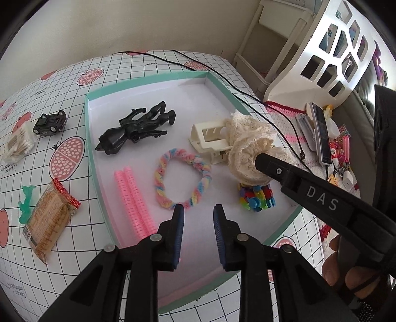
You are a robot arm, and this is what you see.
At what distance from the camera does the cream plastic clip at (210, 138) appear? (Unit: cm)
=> 18.5 cm
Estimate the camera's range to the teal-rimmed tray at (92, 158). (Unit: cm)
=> 13.6 cm
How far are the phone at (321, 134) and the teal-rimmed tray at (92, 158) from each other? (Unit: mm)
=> 451 mm
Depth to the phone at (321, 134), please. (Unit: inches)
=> 10.9 in
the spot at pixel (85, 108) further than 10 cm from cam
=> Yes
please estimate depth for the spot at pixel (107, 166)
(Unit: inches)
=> 6.3 in
